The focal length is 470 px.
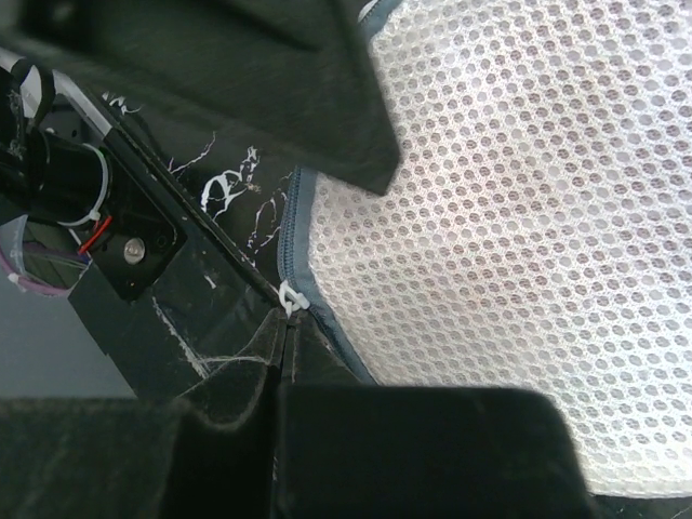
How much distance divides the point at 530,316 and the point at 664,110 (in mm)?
56

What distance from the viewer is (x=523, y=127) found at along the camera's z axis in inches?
4.78

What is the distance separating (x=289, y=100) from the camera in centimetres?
9.9

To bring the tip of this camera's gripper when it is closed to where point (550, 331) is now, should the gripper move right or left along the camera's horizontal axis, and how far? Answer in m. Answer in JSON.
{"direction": "right", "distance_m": 0.070}

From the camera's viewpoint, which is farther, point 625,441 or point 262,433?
point 625,441

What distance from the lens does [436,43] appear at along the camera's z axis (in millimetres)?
127

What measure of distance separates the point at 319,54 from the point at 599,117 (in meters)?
0.07

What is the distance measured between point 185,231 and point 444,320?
246 millimetres

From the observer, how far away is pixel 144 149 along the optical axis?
1.150 feet

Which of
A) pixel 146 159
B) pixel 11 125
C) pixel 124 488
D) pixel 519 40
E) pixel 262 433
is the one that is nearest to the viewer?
pixel 124 488

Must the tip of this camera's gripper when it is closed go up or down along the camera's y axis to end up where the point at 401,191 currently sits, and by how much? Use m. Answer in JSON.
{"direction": "up", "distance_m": 0.038}

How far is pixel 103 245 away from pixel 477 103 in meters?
0.32

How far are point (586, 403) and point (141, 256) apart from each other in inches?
11.84

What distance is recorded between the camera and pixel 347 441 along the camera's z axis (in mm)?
31

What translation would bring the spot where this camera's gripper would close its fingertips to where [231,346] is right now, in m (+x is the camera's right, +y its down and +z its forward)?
(-0.057, 0.038, 0.156)

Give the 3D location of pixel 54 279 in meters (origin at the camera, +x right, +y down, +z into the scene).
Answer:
(-0.242, 0.017, 0.371)

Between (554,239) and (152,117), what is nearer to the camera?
(554,239)

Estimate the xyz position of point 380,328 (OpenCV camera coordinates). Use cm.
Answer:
(1.0, 2.0, 13.8)

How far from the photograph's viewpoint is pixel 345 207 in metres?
0.14

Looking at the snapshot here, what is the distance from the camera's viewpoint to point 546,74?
0.390ft

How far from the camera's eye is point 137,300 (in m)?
0.34

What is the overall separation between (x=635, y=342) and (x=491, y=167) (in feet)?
0.18

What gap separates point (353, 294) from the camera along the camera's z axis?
138mm

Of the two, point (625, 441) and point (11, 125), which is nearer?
point (625, 441)

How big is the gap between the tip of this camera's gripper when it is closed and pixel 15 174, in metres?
0.22

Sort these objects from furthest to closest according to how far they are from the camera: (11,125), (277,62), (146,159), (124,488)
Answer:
(146,159) > (11,125) > (277,62) > (124,488)

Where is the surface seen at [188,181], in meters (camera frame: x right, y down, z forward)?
(-0.114, -0.056, 0.331)
